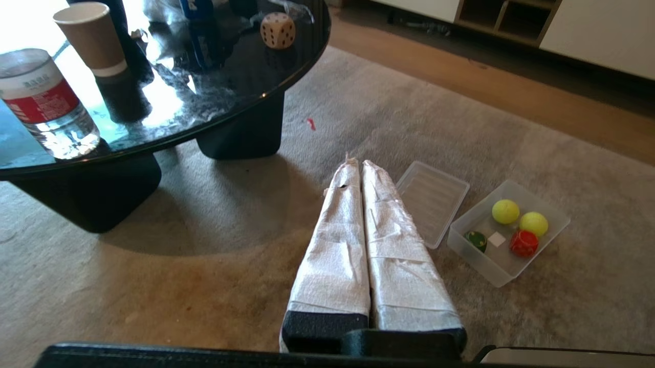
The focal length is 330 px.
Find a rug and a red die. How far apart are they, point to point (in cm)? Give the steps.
Rug: pixel (178, 280), depth ≈ 78.6 cm
Red die: pixel (524, 243), depth ≈ 80.1 cm
Gap across the image ≈ 83.4 cm
Depth gap = 80.1 - 78.6 = 1.5 cm
Distance = sqrt(gap across the image^2 + depth gap^2) = sqrt(83.4^2 + 1.5^2) = 83.4 cm
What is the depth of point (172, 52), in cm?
63.2
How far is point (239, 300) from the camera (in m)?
0.755
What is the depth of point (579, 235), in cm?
87.4
